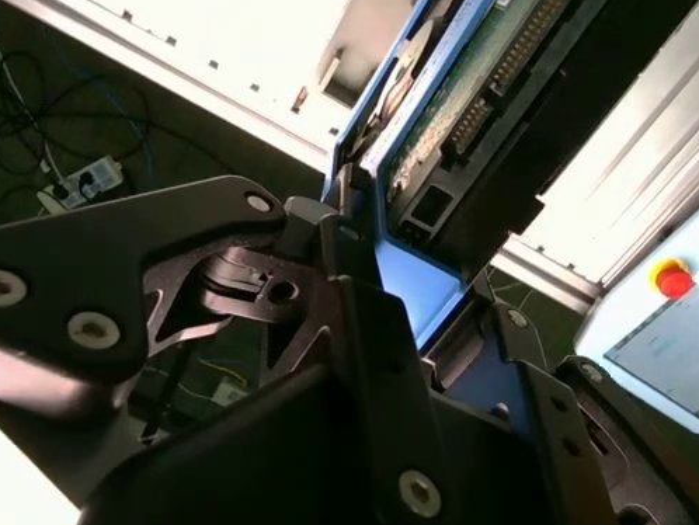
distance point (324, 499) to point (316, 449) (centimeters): 0.7
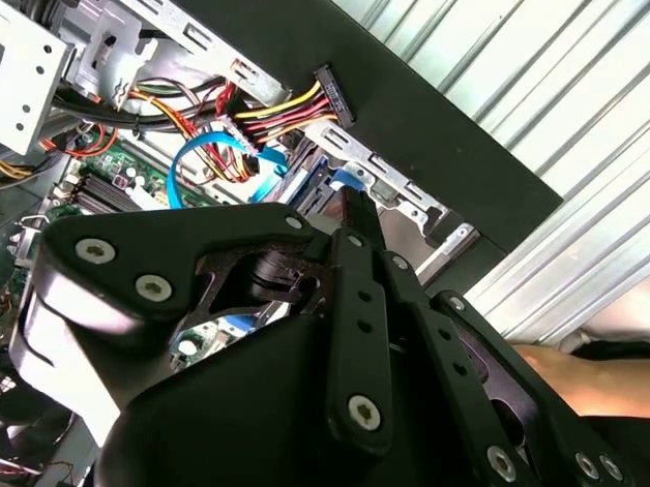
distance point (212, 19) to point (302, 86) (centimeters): 4.2
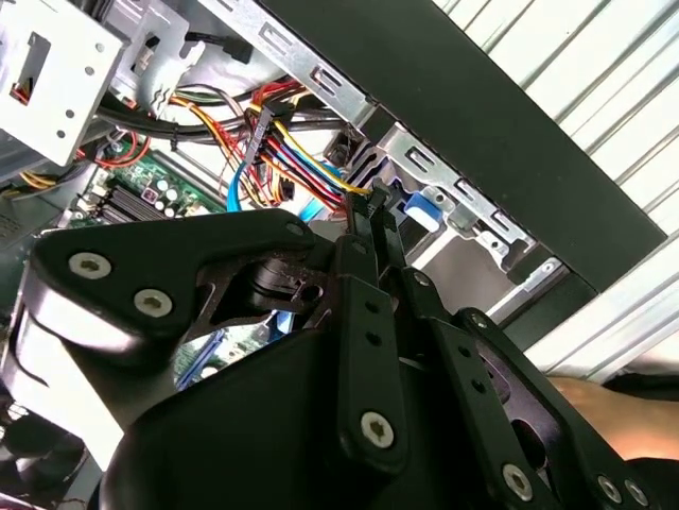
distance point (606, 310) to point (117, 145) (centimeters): 45.8
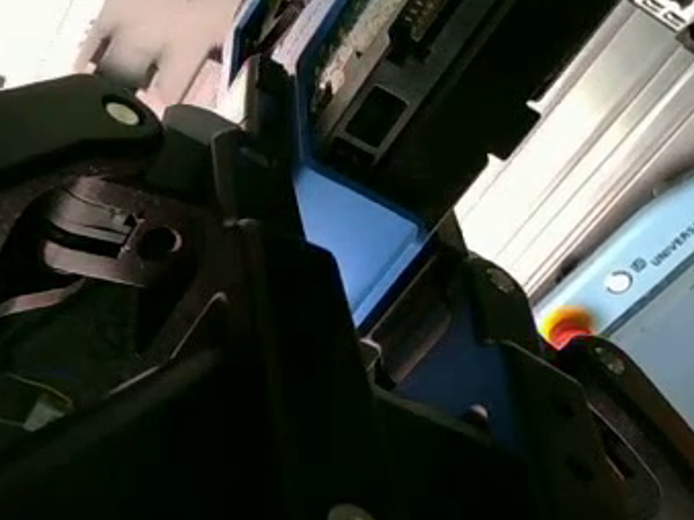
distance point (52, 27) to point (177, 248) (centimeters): 43.3
